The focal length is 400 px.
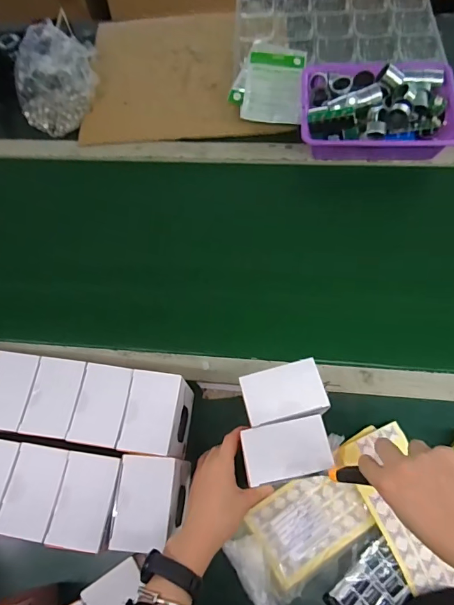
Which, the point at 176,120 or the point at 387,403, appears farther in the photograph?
the point at 176,120

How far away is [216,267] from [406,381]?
0.683m

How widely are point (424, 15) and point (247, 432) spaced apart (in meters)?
1.000

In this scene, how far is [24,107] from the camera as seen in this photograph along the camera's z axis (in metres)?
0.868

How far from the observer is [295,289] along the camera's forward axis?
4.001 ft

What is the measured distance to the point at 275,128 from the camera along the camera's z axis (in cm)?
80.5

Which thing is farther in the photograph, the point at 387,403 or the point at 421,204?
the point at 421,204

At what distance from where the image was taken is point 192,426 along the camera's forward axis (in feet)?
1.950

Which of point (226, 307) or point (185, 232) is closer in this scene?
point (185, 232)

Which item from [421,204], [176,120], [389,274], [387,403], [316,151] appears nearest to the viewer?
[387,403]

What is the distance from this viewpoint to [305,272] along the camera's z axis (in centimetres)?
120.3

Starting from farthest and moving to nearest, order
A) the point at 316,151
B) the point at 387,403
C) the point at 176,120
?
the point at 176,120
the point at 316,151
the point at 387,403

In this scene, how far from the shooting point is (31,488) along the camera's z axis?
472 mm

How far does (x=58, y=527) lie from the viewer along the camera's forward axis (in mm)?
452

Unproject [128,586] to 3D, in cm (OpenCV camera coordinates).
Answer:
(-10.3, 29.8, 41.9)

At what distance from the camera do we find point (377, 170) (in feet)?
3.342

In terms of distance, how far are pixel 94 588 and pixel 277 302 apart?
914mm

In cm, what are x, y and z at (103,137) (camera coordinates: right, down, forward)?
(-26.6, -35.4, 85.6)

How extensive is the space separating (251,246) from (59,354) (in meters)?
0.663

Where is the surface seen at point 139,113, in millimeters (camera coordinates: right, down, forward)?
(-191, -411, 866)

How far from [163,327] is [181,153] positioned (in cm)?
49.8

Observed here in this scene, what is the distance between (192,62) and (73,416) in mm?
810

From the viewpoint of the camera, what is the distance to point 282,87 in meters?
0.811
